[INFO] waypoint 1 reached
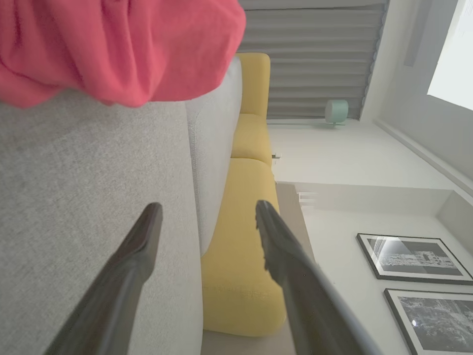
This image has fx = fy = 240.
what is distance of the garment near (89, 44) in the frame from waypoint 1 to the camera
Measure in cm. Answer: about 8.2 cm
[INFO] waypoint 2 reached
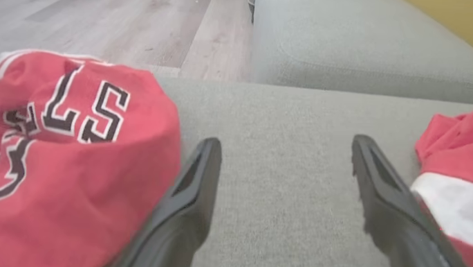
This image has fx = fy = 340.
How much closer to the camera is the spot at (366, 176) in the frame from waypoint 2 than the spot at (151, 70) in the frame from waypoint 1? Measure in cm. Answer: 3.2 cm
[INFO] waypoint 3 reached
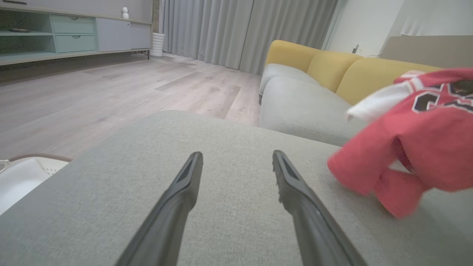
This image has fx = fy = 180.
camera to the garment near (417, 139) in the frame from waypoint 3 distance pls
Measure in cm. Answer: about 20.3 cm
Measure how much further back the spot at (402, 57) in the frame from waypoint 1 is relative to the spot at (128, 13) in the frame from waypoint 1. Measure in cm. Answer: about 338.5 cm
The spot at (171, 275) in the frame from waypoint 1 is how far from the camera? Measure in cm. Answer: about 30.6 cm
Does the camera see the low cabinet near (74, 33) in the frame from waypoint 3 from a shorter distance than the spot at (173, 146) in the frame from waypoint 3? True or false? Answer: false
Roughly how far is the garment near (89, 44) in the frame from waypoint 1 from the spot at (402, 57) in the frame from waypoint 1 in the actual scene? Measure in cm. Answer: about 437.3 cm
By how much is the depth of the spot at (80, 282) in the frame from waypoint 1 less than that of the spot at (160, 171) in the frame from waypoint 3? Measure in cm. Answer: 14.0 cm
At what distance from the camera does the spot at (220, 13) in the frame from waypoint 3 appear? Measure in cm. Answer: about 333.1 cm
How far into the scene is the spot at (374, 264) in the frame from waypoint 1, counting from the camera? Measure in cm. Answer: about 174.5 cm
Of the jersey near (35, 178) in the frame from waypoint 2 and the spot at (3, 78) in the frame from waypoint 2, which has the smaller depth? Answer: the jersey near (35, 178) in the frame from waypoint 2
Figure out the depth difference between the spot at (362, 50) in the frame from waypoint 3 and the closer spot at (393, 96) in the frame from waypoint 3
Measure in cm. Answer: about 163.3 cm
